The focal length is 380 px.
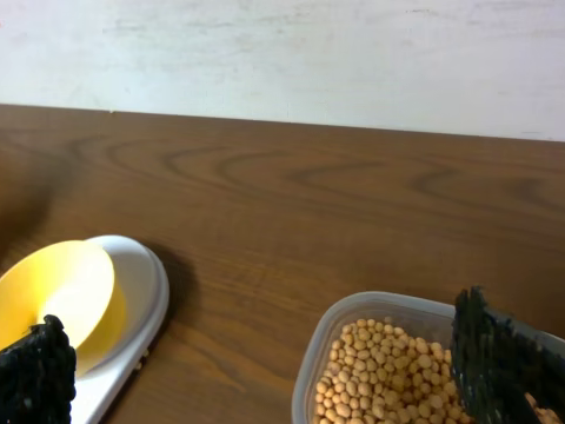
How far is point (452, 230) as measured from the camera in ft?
1.221

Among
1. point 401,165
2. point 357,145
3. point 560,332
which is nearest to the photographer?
point 560,332

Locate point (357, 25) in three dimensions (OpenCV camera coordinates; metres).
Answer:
(0.080, -0.201, 0.416)

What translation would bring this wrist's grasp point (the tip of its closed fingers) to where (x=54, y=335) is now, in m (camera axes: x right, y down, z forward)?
(-0.046, -0.005, -0.008)

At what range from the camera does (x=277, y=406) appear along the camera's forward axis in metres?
0.286

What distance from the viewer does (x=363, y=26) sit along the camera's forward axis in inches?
16.37

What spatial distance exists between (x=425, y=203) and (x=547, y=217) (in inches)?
4.07

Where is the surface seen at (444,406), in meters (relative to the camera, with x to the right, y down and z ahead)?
(0.092, 0.111, 0.225)

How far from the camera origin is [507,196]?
390 mm

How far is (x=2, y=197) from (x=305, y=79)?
476mm

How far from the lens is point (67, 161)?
0.570 meters

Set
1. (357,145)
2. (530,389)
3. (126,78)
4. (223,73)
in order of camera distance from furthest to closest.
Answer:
(126,78) → (223,73) → (357,145) → (530,389)

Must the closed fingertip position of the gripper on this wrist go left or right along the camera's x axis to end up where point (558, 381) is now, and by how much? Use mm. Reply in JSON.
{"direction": "right", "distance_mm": 54}

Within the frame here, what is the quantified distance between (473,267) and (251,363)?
0.206 meters

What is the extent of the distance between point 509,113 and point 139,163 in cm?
46.3

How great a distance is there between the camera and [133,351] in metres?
0.308

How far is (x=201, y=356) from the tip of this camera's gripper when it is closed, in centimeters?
25.1

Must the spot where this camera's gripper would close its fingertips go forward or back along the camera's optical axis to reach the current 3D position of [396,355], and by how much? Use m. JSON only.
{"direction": "forward", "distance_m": 0.153}

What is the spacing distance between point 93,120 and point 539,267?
2.190ft

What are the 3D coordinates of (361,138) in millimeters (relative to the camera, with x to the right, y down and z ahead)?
(99, -93, 490)

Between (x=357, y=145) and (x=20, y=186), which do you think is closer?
(x=357, y=145)

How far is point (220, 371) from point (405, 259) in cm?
19.0

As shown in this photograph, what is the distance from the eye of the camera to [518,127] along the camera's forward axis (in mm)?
440

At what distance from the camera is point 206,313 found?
349mm

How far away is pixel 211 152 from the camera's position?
522mm

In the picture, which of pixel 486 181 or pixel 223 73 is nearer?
pixel 486 181
